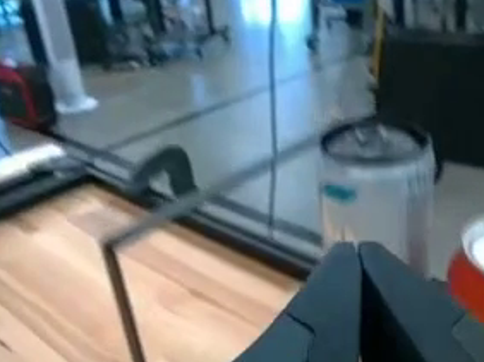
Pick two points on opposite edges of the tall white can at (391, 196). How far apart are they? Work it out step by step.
True span ≈ 5.3 cm
Endpoints: (321, 191), (431, 199)
Span in the image = √((431 - 321)² + (199 - 191)²) = 110 px
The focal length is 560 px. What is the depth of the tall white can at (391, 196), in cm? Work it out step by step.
Distance = focal length · true span / span in the image = 560 · 5.3 / 110 = 27.0 cm
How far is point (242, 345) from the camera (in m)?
0.434
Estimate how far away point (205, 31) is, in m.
4.931
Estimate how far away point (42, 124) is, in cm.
345.3
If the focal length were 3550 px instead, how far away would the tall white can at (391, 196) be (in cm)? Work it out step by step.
Distance = focal length · true span / span in the image = 3550 · 5.3 / 110 = 171.0 cm
